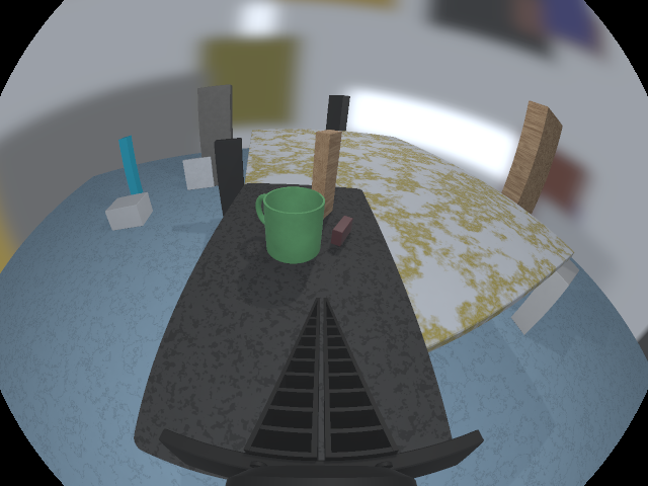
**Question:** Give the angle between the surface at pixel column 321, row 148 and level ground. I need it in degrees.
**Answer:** around 90°

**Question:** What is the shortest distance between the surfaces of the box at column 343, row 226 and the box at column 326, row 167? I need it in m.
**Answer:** around 0.044 metres

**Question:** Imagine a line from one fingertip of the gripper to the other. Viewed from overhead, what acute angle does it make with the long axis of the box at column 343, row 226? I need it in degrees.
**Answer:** around 65°

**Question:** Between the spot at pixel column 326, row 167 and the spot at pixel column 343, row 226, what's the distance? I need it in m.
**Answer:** around 0.106 metres

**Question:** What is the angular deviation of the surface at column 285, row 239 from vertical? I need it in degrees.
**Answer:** around 0°

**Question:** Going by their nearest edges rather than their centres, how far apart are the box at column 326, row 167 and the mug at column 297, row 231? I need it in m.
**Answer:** around 0.050 metres

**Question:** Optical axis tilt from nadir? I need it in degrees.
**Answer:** around 53°

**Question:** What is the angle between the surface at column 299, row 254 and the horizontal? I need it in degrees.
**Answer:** around 90°

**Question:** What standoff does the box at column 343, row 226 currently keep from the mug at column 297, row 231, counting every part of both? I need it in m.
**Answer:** around 0.019 metres

